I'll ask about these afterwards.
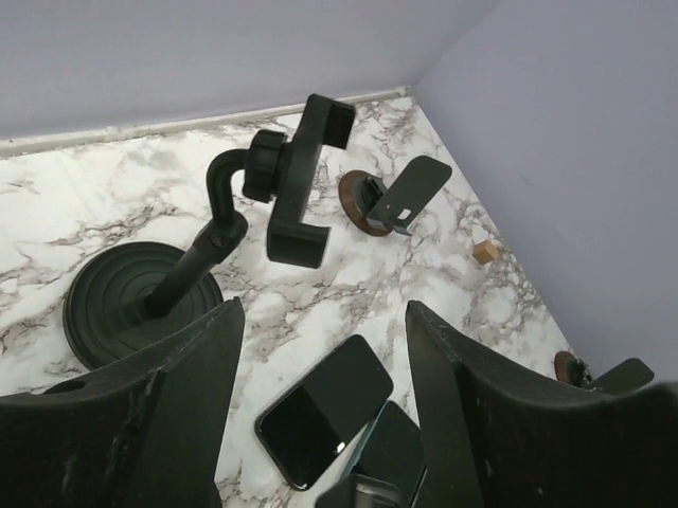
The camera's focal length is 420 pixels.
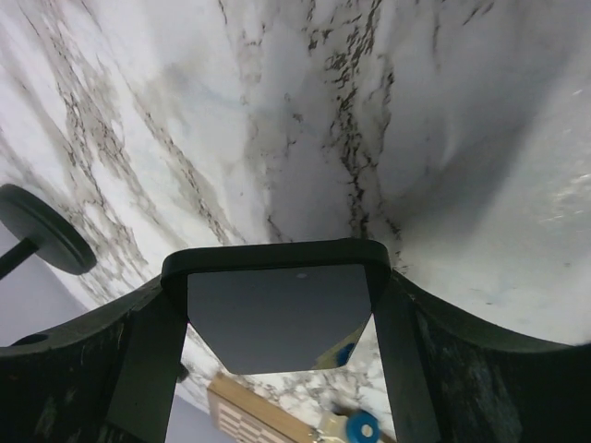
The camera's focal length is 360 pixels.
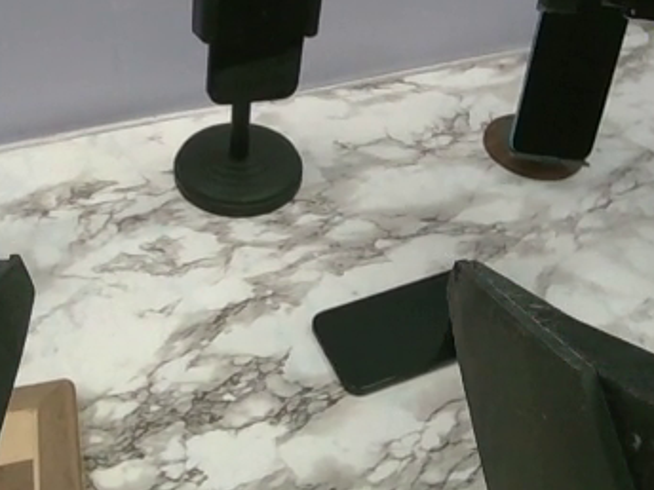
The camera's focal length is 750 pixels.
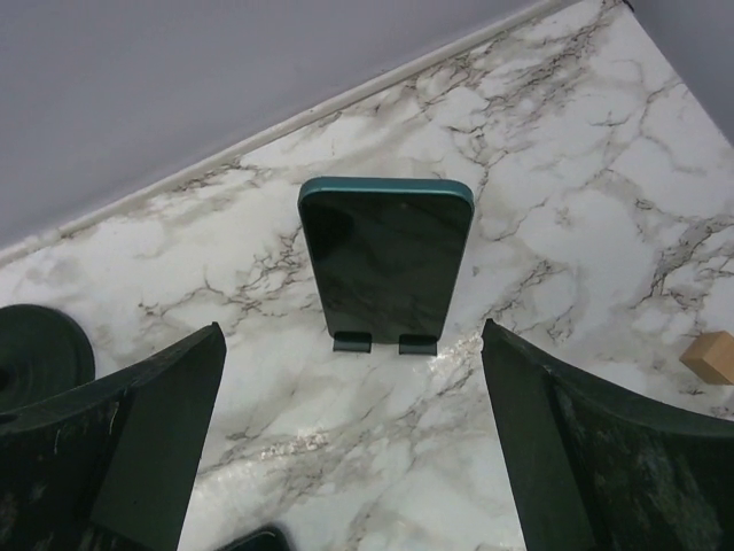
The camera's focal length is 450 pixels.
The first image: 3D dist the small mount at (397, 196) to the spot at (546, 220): 38.1 centimeters
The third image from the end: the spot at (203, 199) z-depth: 20.0 centimeters
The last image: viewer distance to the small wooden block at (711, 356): 28.7 centimeters
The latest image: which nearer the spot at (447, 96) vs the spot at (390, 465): the spot at (390, 465)
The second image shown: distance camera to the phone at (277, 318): 14.4 centimeters
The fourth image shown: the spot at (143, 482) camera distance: 10.0 centimeters
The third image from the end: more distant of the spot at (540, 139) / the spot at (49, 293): the spot at (49, 293)
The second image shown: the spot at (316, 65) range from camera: 11.6 centimeters
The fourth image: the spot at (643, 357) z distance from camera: 31.2 centimeters
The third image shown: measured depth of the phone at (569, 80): 63.4 centimeters
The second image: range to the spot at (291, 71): 12.1 centimeters
